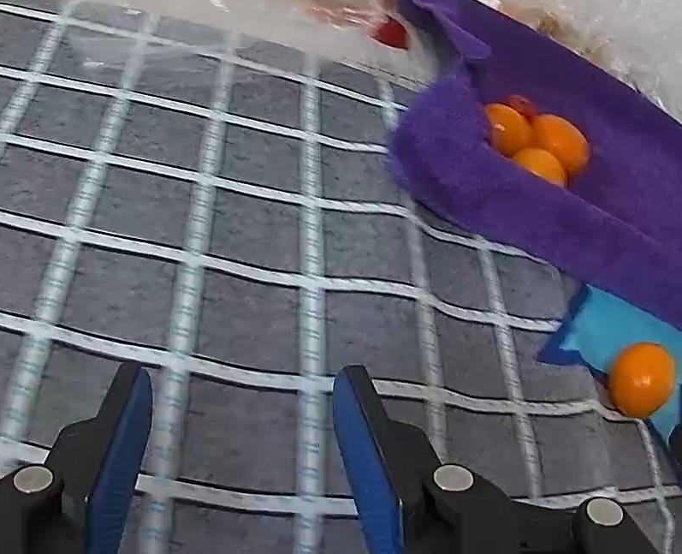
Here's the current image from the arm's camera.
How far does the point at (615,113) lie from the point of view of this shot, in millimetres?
about 378 millimetres
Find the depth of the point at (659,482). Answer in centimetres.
about 19.4 centimetres
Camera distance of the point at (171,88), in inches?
about 8.4 inches
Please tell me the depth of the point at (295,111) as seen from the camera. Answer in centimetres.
about 23.6 centimetres
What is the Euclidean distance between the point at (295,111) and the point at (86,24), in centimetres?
about 11.1 centimetres
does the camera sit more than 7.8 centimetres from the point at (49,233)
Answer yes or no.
yes
